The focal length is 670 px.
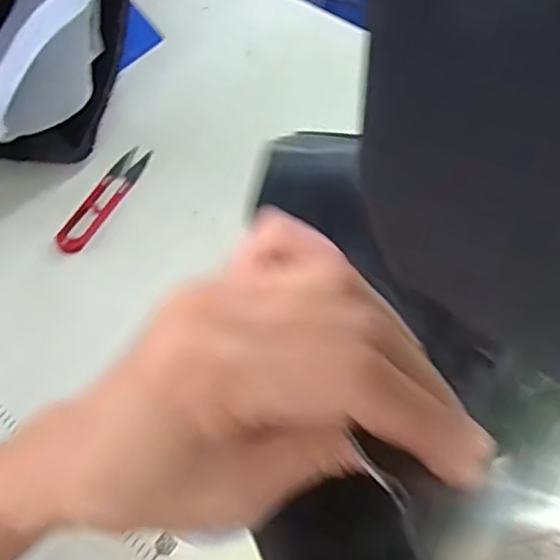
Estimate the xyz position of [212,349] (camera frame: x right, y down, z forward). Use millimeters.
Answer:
(-18, 17, 175)

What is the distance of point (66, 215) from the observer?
524 mm

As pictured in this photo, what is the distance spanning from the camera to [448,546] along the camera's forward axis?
0.217 m

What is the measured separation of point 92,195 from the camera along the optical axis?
54.2 cm

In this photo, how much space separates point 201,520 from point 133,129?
43.5 cm

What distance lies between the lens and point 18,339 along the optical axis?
0.489 metres

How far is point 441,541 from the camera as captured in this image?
0.217 m

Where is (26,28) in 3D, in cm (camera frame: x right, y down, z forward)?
(-17.4, -17.3, 43.7)

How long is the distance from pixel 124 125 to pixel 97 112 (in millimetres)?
26

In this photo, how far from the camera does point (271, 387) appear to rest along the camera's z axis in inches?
6.89

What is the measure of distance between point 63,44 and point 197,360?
37.2 cm

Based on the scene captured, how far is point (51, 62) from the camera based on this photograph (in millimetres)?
457

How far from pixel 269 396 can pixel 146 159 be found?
0.436 meters

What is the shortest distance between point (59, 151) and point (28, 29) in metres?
0.112

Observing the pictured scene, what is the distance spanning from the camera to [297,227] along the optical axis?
216 mm

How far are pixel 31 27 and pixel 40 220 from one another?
152 millimetres

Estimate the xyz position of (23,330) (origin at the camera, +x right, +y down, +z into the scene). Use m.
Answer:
(-0.190, 0.035, 0.491)

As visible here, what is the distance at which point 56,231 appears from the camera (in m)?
0.518
